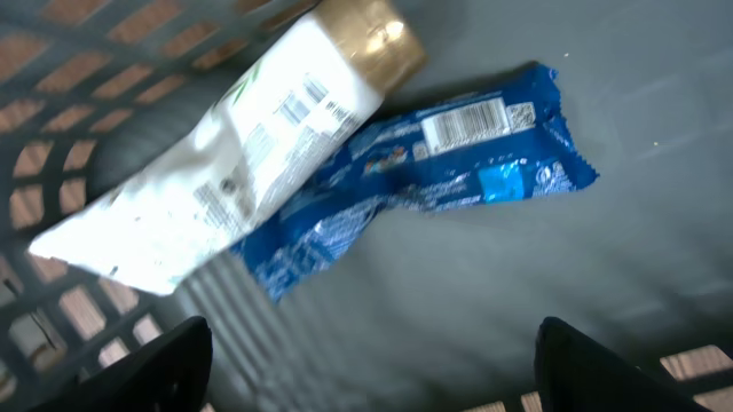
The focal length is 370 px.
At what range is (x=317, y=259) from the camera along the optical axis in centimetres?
18.9

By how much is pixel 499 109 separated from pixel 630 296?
130 millimetres

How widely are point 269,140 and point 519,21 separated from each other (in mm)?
129

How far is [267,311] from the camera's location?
237 millimetres

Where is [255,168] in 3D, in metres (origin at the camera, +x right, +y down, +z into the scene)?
(-0.052, -0.018, 0.173)

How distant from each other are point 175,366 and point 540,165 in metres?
0.153

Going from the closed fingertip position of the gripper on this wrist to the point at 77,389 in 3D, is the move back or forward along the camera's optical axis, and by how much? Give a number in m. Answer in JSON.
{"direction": "back", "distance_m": 0.034}

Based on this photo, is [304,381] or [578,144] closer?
[578,144]

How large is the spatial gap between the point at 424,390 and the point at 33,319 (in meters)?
0.212

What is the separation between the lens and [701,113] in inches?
6.87

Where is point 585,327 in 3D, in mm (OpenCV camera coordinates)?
(123, 68, 208)

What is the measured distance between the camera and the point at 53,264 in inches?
7.47

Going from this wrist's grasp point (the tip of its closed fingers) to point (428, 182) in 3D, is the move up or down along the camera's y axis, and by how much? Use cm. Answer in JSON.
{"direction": "up", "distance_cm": 4.5}

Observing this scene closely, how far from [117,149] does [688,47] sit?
0.292 meters

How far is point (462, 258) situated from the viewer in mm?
211

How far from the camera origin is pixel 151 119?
201 millimetres

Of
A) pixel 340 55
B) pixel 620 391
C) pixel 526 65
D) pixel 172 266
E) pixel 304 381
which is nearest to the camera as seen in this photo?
pixel 620 391

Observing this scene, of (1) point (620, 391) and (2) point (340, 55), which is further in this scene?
(2) point (340, 55)

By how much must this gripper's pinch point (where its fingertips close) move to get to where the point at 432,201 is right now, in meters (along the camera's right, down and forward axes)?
(0.030, -0.036, 0.073)

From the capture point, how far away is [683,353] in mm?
187

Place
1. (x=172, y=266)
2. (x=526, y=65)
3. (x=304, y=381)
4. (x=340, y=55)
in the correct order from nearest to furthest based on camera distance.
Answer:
1. (x=340, y=55)
2. (x=526, y=65)
3. (x=172, y=266)
4. (x=304, y=381)

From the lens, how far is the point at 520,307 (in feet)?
0.695

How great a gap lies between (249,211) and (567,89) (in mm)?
165

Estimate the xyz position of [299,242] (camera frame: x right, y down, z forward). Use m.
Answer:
(-0.034, 0.017, 0.183)

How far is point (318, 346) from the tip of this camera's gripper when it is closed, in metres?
0.157

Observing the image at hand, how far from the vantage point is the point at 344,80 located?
0.150 m

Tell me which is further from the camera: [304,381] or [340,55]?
[304,381]
